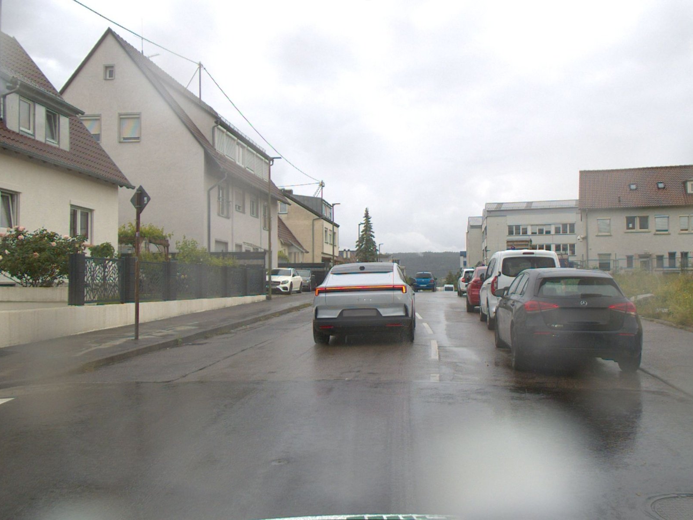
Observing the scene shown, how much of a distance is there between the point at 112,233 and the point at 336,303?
15799 millimetres

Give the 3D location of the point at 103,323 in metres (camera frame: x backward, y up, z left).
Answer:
(-16.32, -1.38, 5.61)

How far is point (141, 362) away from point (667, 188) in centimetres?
6149

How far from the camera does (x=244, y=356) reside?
12.3m

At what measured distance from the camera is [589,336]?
31.2 feet

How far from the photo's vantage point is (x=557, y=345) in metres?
9.55

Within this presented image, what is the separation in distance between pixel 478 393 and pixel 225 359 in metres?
5.29

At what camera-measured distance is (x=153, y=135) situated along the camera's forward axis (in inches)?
1371

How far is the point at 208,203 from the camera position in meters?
34.9

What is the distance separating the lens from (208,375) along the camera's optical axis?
10197mm

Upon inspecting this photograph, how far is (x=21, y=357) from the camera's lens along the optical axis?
11.8 m

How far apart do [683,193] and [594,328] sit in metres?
59.6

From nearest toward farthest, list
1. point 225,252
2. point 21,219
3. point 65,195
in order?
point 21,219, point 65,195, point 225,252

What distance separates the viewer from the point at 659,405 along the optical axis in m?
7.58

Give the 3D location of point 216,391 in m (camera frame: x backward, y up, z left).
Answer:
(-8.74, -1.55, 1.61)

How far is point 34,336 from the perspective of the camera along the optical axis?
534 inches

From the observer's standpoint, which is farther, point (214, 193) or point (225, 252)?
point (214, 193)

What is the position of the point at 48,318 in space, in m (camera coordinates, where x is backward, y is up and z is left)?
(-14.03, -1.10, 5.90)

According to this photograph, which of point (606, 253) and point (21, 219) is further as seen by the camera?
point (606, 253)

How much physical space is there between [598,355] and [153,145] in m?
29.0

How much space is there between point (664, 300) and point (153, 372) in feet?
48.6

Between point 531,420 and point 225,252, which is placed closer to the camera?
point 531,420

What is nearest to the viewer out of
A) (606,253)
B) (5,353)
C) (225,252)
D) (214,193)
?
(5,353)
